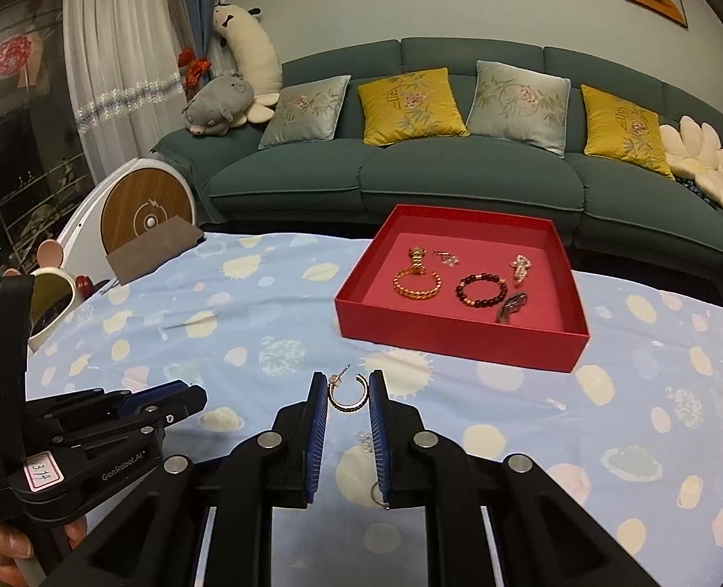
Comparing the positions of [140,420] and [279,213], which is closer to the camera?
[140,420]

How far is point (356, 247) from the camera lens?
46.4cm

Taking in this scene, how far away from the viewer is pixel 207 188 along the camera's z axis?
1195 millimetres

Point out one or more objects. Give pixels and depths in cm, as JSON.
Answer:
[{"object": "worktop", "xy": [245, 326], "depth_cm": 34.9}, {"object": "red tray", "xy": [453, 343], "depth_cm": 27.0}]

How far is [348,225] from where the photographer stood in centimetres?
132.1

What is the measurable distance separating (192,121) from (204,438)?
136.8 centimetres

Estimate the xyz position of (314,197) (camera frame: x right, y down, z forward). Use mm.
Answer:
(-157, -326, 1017)

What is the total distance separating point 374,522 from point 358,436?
0.073m

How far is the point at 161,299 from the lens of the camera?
41.2 cm

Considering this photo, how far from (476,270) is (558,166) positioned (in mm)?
716

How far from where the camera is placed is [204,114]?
3.482 feet

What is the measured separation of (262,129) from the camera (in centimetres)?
139.6

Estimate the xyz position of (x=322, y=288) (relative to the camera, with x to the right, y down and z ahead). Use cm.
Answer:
(-4.9, -0.6, 38.9)

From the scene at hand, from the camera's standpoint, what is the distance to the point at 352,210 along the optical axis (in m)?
1.051

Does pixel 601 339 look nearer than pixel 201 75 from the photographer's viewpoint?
Yes

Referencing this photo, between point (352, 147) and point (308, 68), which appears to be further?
point (308, 68)

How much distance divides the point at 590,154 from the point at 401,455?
131.2cm

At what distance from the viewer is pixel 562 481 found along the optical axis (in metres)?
0.165
